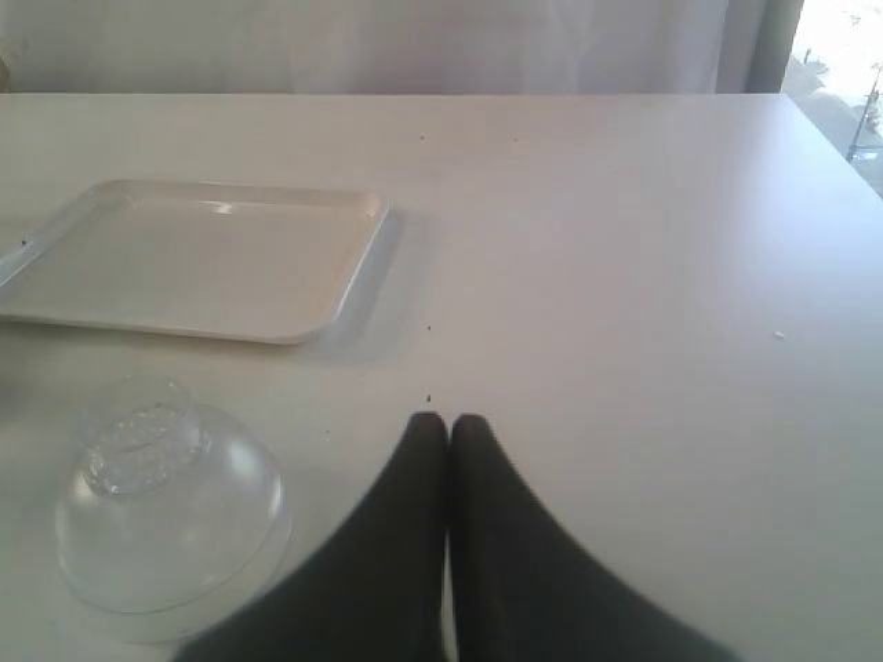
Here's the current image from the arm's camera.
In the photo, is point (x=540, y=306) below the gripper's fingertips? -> no
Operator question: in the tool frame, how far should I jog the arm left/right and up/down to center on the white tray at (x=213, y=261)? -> 15.0 centimetres to the left, 6.2 centimetres down
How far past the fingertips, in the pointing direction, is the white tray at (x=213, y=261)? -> roughly 33.9 centimetres
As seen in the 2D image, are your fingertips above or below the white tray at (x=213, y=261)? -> below
